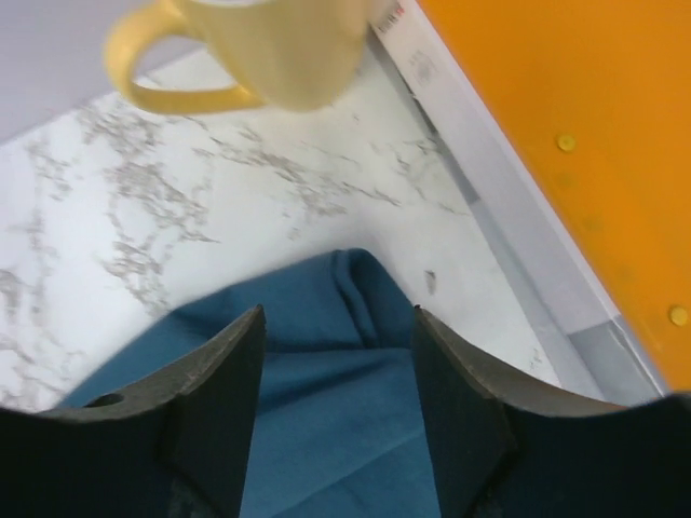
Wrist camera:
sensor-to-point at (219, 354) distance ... 10.1 cm
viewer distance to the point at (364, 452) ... 20.8 cm
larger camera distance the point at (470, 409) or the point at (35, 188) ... the point at (35, 188)
